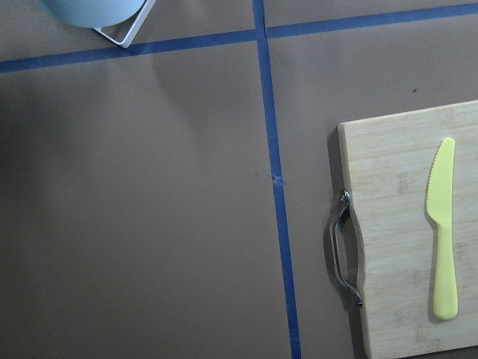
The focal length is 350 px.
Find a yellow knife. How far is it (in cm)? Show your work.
Pixel: (441, 181)
Edge pixels: (440, 144), (443, 319)
Apparent span = √((443 − 440)² + (319 − 144)²) = 175 px
Actual span ≈ 16.4 cm
Depth = focal length × actual span ÷ apparent span = 350 × 16.4 ÷ 175 = 32.8 cm
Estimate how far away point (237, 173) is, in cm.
32.3
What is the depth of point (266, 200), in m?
0.327
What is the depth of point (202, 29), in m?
0.309
